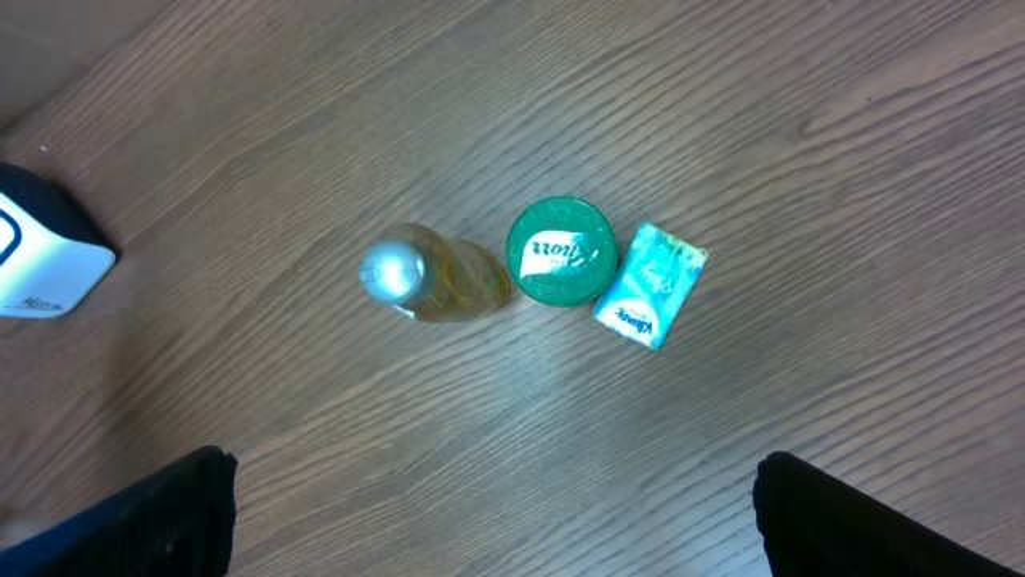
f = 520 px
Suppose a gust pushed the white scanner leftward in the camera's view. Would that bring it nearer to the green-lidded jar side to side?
no

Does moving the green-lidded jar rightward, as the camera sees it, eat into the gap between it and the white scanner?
no

